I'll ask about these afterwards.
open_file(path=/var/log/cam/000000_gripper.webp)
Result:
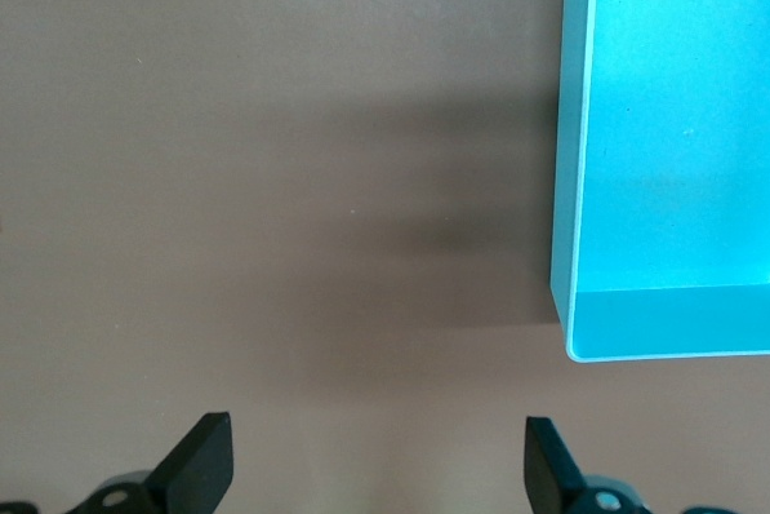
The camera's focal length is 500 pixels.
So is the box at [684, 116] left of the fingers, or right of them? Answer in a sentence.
The side of the gripper that the box at [684, 116] is on is the right.
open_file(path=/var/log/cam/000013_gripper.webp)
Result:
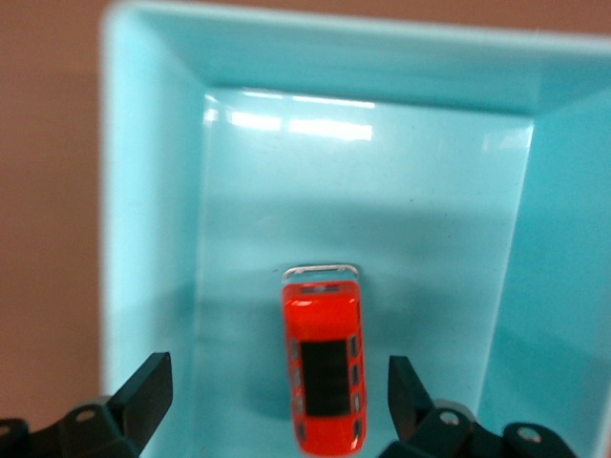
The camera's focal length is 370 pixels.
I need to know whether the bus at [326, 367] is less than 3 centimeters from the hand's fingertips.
No.
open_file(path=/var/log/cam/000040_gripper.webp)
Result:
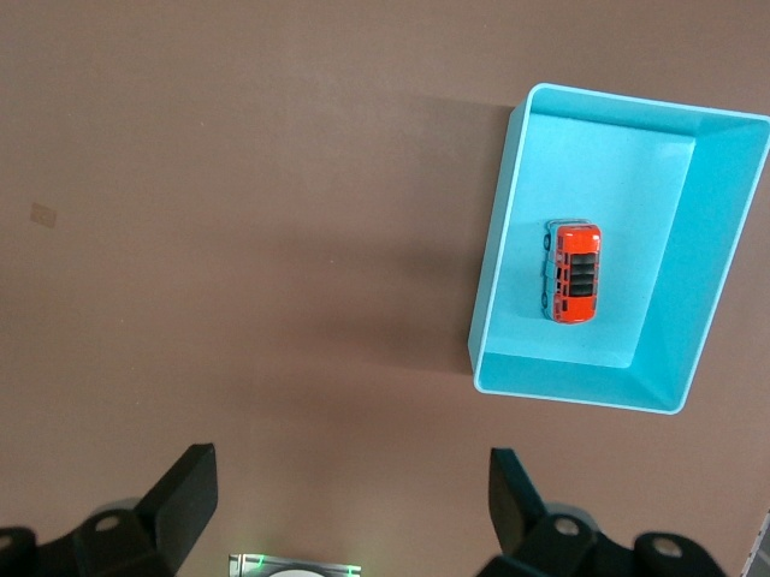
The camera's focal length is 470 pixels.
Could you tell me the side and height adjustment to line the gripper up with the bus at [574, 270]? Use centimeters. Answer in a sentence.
Centering the claw on the bus at [574, 270] means moving it 22.5 centimeters to the right and 3.9 centimeters up.
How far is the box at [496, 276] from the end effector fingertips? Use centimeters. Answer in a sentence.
The distance from the fingertips to the box at [496, 276] is 35.6 centimeters.
